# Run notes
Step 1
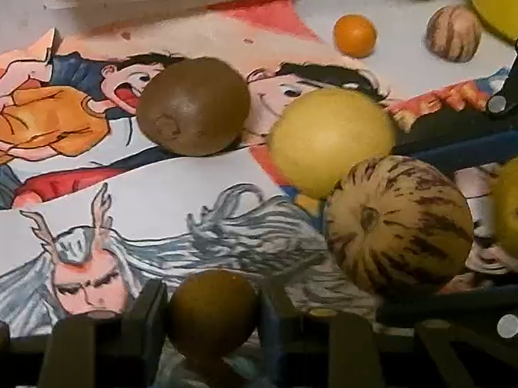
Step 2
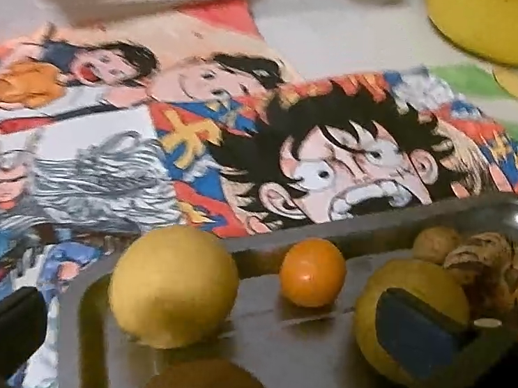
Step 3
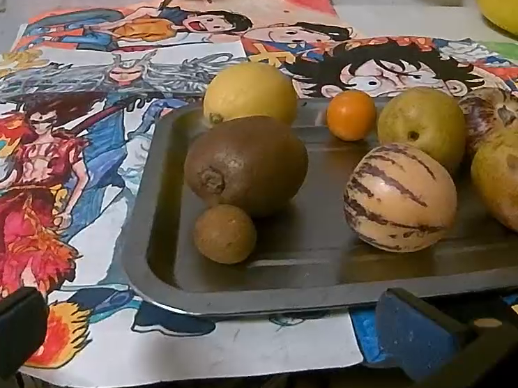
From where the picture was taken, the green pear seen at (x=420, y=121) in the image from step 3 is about 26.2 centimetres away.
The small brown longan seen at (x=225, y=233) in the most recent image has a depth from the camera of 22.6 centimetres.
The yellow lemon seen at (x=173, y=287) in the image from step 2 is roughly 5.6 centimetres across.
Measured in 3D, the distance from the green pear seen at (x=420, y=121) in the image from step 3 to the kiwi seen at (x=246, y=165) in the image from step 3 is 10.1 centimetres.
